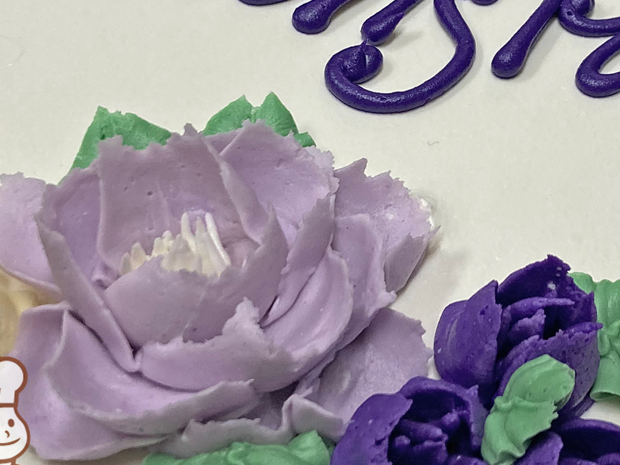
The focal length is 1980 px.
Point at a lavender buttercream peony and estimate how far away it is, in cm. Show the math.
Location: (207, 292)
Edges: (25, 313), (411, 271)
Apparent span = √((411 − 25)² + (313 − 271)²) = 388 px
Physical span ≈ 7.3 cm
Distance from the camera = focal length × physical span / apparent span = 1980 × 7.3 / 388 = 37.3 cm
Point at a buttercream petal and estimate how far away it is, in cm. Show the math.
Location: (129, 391)
Edges: (47, 365), (246, 407)
Apparent span = √((246 − 47)² + (407 − 365)²) = 203 px
Physical span ≈ 3.7 cm
Distance from the camera = focal length × physical span / apparent span = 1980 × 3.7 / 203 = 36.1 cm
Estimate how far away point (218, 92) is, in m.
0.436
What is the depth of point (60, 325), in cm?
37.1
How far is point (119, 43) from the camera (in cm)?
44.6
